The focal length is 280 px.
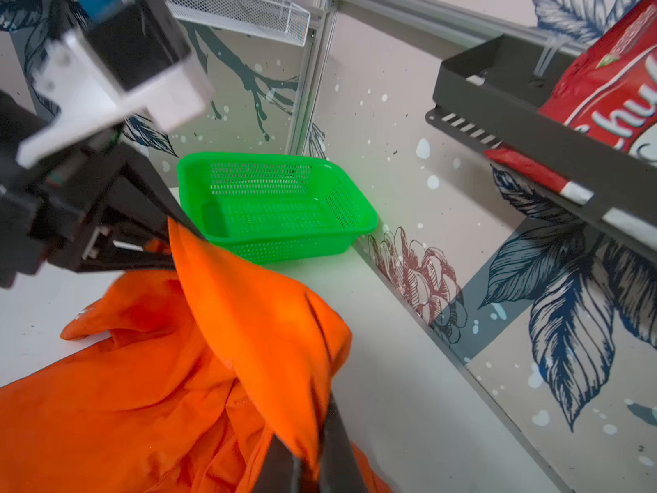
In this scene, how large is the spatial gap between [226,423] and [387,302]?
1.192 feet

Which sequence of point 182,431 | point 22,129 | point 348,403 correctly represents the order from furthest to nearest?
1. point 348,403
2. point 182,431
3. point 22,129

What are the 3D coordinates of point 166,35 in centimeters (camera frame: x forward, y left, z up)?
(10.7, 6.6, 8.1)

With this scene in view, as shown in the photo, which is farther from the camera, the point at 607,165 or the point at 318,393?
the point at 607,165

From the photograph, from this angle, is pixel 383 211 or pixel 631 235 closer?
pixel 631 235

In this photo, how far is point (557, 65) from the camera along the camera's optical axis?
0.325m

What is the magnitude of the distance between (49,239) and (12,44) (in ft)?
1.687

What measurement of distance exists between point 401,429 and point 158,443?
1.007ft

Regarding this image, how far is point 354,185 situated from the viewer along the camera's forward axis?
0.646m

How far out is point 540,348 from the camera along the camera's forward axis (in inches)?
17.67

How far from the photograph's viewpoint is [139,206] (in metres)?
0.158

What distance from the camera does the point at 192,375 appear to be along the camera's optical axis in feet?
0.980

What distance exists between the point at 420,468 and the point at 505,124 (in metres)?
0.396

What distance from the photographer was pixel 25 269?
13.1 cm

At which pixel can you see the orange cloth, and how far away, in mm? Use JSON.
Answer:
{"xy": [130, 406], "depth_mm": 272}

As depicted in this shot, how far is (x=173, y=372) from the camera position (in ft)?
0.959

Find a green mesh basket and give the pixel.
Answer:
(279, 161)

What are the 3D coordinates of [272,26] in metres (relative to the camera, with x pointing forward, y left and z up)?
(0.517, 0.110, 0.396)

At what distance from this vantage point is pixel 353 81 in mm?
618
